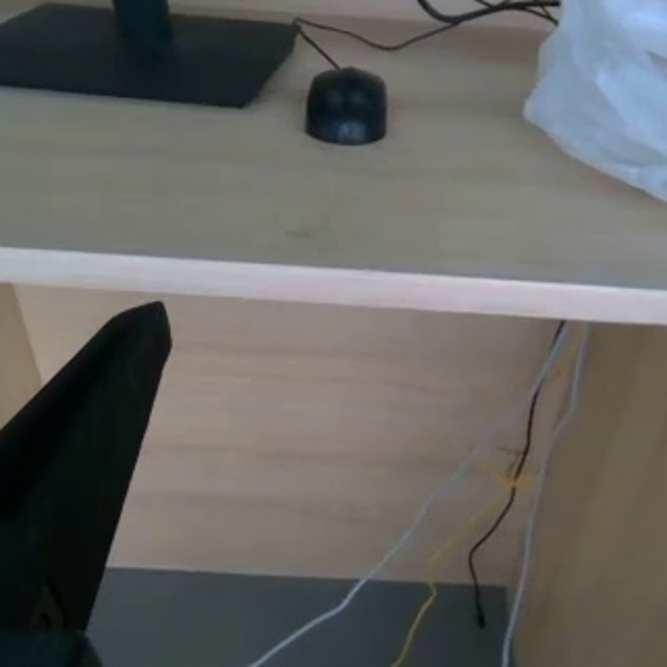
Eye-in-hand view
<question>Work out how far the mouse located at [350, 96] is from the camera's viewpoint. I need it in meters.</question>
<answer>The mouse located at [350, 96] sits about 0.389 meters away.</answer>
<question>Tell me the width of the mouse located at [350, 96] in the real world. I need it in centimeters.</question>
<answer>About 4.6 centimeters.</answer>
